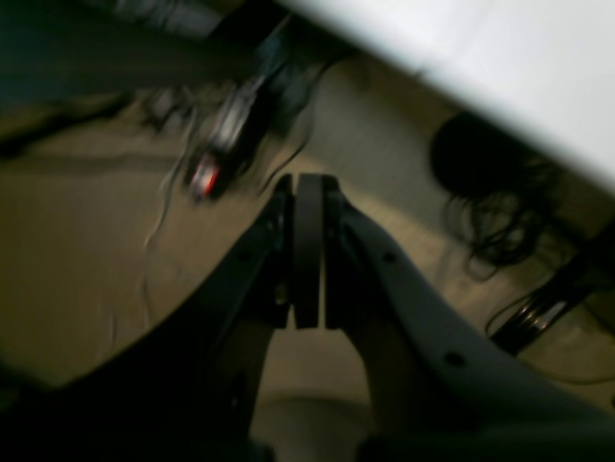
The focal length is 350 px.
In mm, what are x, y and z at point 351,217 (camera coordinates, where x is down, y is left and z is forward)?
(-4, -12, 96)

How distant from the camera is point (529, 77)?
12.4 centimetres

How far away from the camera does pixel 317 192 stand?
0.100 m

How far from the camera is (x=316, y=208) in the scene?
0.094 meters

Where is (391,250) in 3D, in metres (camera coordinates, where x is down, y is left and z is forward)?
(0.005, -0.020, 0.083)

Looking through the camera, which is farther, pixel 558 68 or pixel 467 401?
pixel 558 68

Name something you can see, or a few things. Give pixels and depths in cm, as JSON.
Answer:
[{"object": "table", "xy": [576, 77], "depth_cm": 12.2}]

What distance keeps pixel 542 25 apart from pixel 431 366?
0.125 meters

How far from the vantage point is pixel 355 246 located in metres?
0.087

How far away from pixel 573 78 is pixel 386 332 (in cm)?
12.0

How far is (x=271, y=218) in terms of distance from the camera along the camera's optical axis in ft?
0.313

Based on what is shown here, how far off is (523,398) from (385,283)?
0.100 feet

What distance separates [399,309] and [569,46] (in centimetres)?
11.8

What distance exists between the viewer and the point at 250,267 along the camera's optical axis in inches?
3.10

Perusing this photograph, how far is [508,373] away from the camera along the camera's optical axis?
0.177ft

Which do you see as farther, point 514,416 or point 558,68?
point 558,68

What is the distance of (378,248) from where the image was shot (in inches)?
3.29
